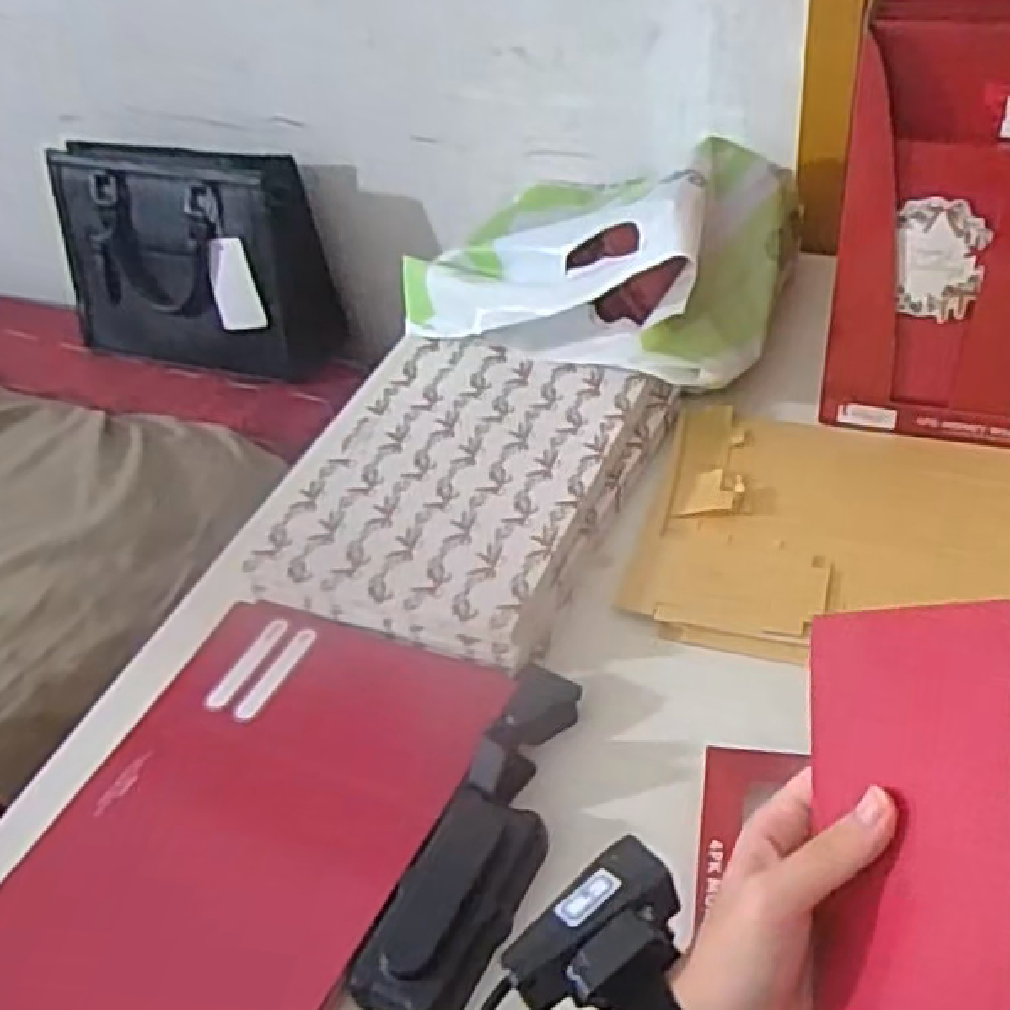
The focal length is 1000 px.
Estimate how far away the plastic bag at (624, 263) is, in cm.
70.9
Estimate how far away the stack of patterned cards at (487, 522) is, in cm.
63.8
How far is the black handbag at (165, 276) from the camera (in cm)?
100.9
